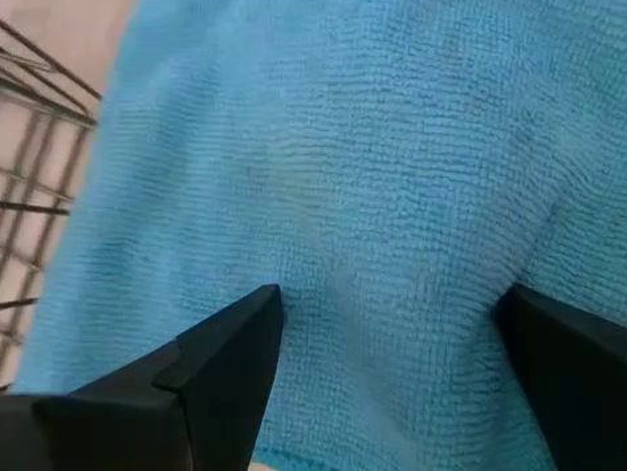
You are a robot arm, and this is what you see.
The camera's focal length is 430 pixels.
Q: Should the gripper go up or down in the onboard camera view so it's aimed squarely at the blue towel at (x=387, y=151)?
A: up
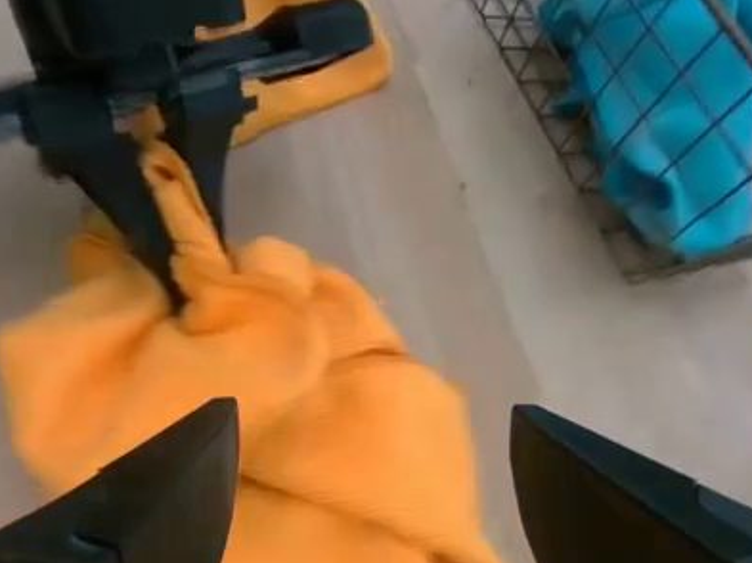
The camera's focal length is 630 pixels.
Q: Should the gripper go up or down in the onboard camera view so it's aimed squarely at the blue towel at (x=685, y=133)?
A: up
